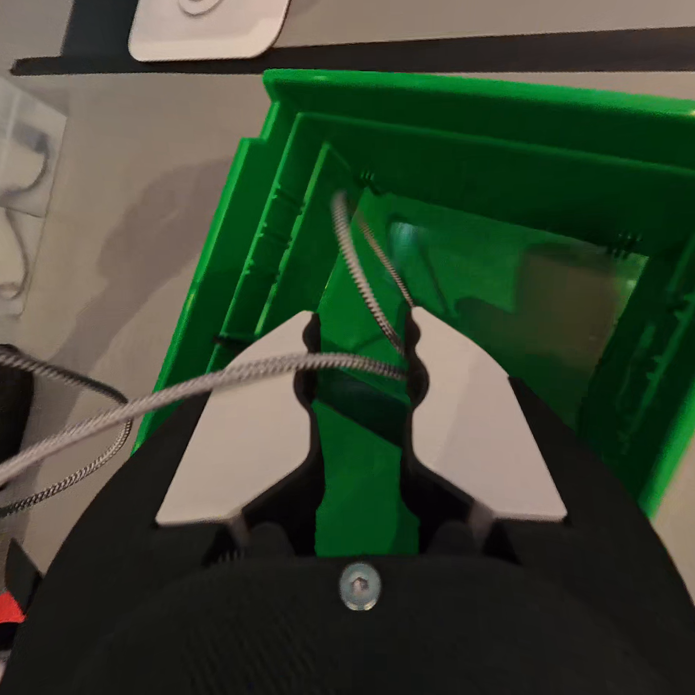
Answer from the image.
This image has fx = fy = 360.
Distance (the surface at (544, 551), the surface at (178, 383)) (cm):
20
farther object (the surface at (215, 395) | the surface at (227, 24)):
surface at (227, 24)
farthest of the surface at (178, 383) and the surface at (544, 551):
surface at (178, 383)
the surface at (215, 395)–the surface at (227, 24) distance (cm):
41
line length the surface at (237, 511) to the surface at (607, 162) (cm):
17
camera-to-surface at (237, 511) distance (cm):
7
